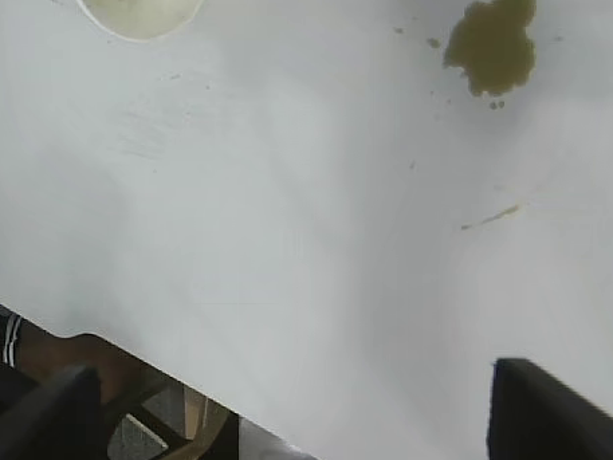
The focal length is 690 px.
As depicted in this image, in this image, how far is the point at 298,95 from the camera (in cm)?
35.1

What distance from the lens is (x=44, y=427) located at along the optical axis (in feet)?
0.31

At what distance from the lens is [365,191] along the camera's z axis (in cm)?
34.3

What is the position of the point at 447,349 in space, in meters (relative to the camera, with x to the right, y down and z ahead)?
(0.068, 0.058, 0.337)

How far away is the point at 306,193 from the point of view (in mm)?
363

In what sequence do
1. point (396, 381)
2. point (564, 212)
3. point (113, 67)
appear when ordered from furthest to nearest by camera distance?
point (113, 67)
point (396, 381)
point (564, 212)

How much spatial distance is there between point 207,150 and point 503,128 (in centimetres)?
17.2

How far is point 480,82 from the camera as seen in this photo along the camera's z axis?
0.975 ft

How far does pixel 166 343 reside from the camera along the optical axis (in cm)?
45.4

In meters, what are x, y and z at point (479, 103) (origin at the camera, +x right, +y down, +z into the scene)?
(0.074, -0.054, 0.300)

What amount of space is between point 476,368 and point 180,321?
19.7 centimetres

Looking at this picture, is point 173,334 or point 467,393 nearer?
point 467,393

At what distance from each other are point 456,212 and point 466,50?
7.2cm

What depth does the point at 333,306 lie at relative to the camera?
0.37 meters

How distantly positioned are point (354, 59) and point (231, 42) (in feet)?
0.25

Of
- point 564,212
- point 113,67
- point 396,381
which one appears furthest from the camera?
point 113,67

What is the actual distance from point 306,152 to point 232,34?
0.07m

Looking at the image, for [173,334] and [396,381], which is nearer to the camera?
[396,381]

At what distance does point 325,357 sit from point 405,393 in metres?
0.05

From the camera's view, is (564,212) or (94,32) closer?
(564,212)

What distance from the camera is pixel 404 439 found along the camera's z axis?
0.36 metres

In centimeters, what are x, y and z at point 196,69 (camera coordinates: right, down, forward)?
(-6.2, -9.1, 38.6)

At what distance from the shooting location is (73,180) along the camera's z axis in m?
0.47
